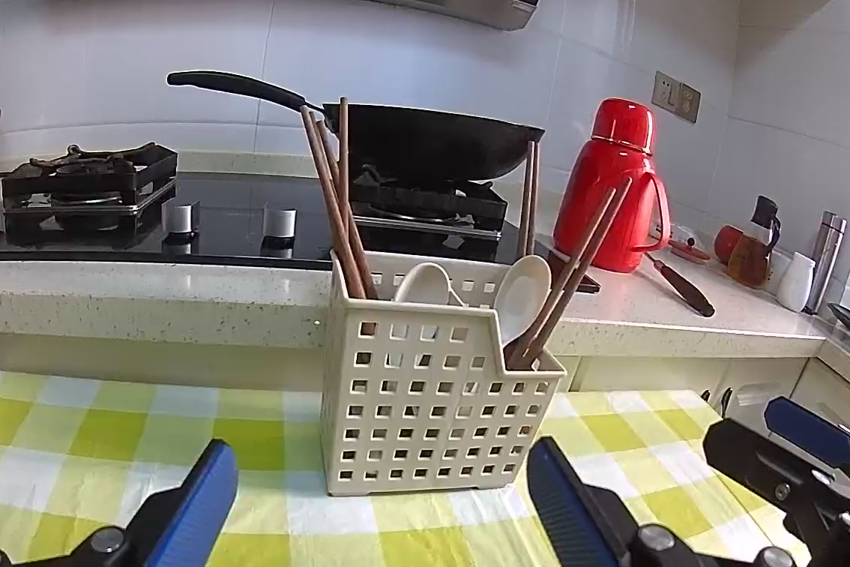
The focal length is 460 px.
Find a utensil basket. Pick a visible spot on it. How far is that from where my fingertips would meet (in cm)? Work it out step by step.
Where the fingertips would meet: pixel (381, 448), depth ≈ 13.1 cm
Utensil basket: pixel (423, 408), depth ≈ 27.3 cm
Ahead = object depth - fingertip depth = 27.3 - 13.1 = 14.2 cm
Right of the fingertips ≈ 2.5 cm
Down from the fingertips ≈ 1.3 cm
Straight-line distance = √(ahead² + right² + down²) = √(14.2² + 2.5² + 1.3²) = 14.5 cm
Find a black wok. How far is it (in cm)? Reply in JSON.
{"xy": [420, 147], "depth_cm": 50.2}
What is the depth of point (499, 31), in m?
0.792
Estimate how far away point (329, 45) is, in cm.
75.9
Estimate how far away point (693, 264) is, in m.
0.777
